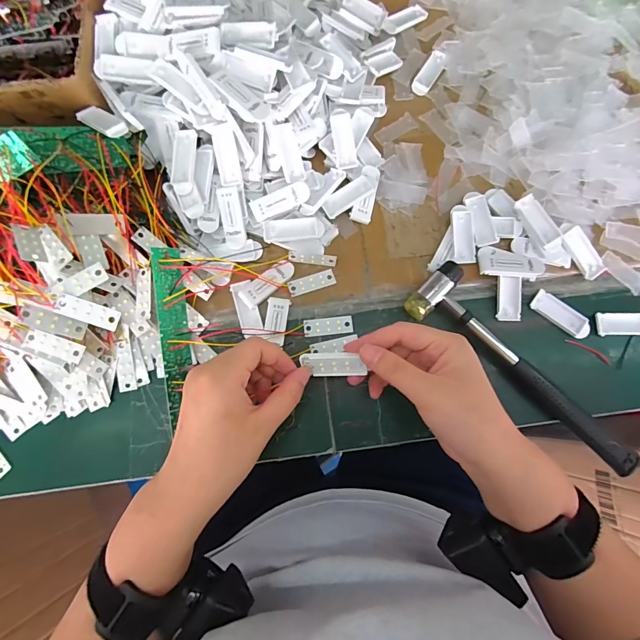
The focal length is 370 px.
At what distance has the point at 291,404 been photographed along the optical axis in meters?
0.271

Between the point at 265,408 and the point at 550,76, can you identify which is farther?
the point at 550,76

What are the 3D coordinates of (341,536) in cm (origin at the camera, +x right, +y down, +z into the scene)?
(2.0, 20.4, 34.6)

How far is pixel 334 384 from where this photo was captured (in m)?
0.340

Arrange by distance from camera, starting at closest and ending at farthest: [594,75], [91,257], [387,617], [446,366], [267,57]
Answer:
[387,617] → [446,366] → [91,257] → [267,57] → [594,75]

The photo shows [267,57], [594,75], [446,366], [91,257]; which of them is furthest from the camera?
[594,75]

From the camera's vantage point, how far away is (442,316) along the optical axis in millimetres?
341

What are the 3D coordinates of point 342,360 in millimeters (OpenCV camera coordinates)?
(17, 31, 284)

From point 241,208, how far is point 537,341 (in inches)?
12.09

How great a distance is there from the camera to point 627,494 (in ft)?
1.963

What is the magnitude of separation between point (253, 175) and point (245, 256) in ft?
0.260

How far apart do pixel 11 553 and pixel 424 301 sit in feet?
2.349

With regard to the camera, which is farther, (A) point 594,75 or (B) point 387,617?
(A) point 594,75

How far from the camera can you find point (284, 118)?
0.342 metres

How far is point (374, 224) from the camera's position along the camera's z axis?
1.216 feet

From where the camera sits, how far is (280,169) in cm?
35.5

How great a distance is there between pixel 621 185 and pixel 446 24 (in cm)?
26.7

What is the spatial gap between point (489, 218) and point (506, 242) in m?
0.031

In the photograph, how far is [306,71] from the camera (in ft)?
1.106

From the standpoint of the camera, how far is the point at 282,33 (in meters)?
0.354

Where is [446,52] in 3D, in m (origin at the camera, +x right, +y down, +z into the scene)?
(0.139, -0.294, 0.403)

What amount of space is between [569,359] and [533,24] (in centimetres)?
36.1

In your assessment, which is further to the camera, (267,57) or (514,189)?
(514,189)
